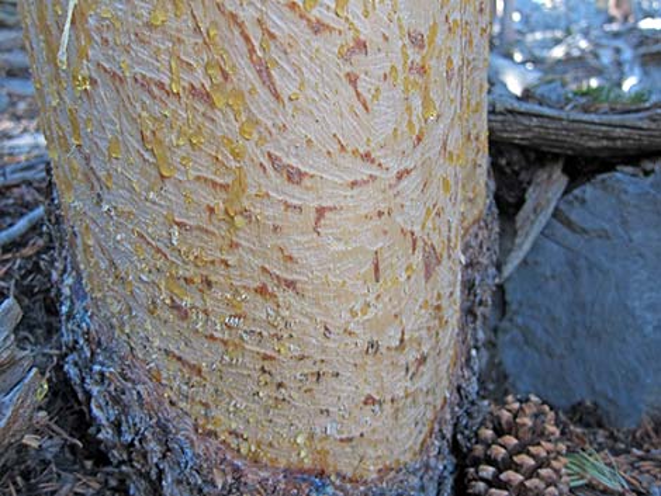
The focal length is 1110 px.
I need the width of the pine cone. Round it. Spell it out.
three inches
